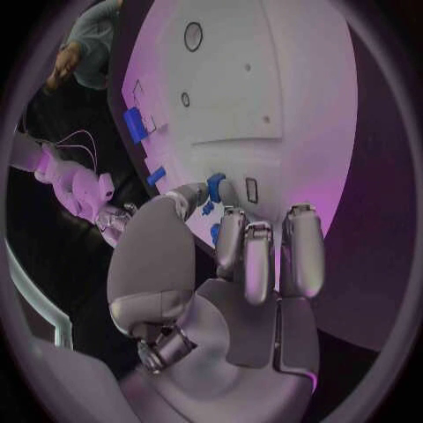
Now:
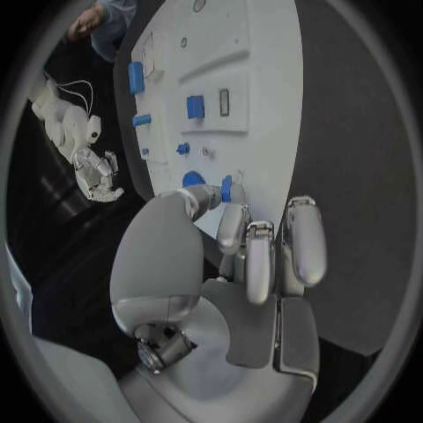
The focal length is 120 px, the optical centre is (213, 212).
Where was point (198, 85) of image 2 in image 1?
[216, 154]
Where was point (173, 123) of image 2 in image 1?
[192, 182]
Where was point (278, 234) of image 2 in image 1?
hidden
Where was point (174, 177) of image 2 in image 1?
[200, 220]
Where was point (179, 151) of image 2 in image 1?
[205, 212]
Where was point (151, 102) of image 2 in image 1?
[161, 153]
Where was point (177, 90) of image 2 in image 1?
[190, 151]
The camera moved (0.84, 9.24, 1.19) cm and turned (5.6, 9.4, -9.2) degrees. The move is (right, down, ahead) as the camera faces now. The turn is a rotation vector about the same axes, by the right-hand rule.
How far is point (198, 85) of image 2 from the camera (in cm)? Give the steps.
Same point in image 1: (216, 154)
Lens distortion: too large to triangulate
Estimated depth ≈ 12.2 cm
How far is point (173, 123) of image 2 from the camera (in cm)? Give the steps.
Same point in image 1: (192, 182)
Lens distortion: too large to triangulate
Estimated depth ≈ 17.7 cm
